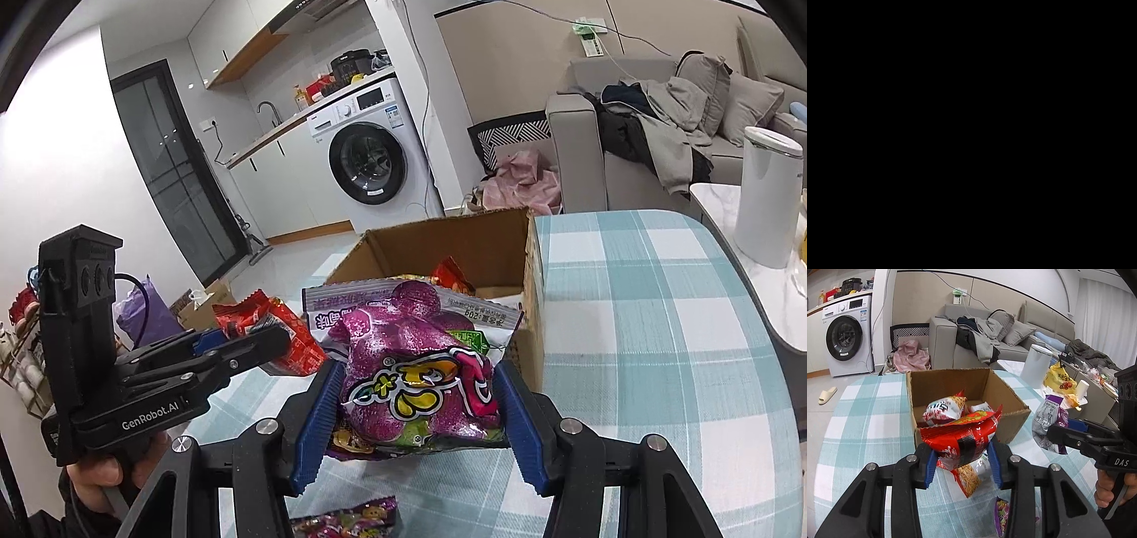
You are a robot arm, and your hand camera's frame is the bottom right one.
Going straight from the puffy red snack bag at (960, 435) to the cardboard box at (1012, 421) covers 7.3 inches.
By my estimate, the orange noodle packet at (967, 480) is 8.2 inches from the camera.
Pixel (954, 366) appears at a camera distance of 63.5 inches.
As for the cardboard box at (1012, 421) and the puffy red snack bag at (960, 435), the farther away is the cardboard box.
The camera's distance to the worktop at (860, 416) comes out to 11.6 inches.
